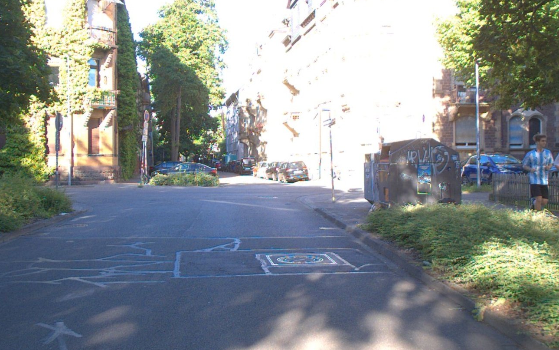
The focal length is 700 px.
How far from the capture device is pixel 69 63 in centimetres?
3939

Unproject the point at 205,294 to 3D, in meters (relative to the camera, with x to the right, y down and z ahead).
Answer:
(-0.86, 1.32, 8.16)

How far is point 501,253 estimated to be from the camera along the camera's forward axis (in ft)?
25.9

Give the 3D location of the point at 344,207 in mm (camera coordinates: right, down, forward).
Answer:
(1878, 892, 20363)

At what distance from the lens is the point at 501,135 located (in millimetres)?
44951

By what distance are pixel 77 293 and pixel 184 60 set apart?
5519 cm

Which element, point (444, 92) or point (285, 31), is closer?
point (444, 92)

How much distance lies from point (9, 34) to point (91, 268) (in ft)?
24.2

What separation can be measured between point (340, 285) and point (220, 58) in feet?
185

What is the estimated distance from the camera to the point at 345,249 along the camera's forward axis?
39.1ft

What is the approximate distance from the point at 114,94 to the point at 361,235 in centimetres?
3000

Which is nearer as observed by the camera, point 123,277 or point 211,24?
point 123,277

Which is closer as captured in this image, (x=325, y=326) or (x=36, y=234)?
(x=325, y=326)

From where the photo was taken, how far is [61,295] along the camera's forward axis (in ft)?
26.5

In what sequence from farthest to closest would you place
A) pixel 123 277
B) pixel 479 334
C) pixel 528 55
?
pixel 528 55 > pixel 123 277 > pixel 479 334

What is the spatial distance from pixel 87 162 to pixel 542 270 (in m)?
36.4

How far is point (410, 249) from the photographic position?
36.6 feet

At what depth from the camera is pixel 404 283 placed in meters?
8.86

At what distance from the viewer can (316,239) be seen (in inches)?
530

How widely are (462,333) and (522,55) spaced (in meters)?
6.12

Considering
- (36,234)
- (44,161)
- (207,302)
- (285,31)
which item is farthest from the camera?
(285,31)

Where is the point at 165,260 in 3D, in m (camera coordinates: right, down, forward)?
(-1.77, 1.26, 10.84)

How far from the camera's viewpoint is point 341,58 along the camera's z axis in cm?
4559
